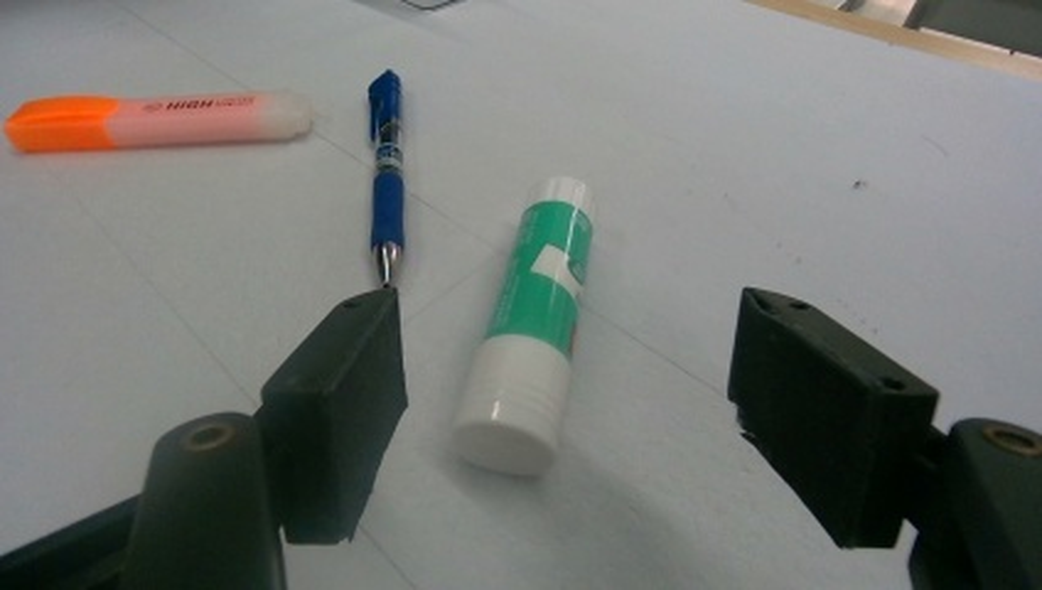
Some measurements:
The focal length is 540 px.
(1) I'd like to know the width of the green glue stick. In inches, please.
Solution: 0.9 inches
(2) Ranking the orange highlighter and the green glue stick by distance from the camera, which comes out farther?
Solution: the orange highlighter
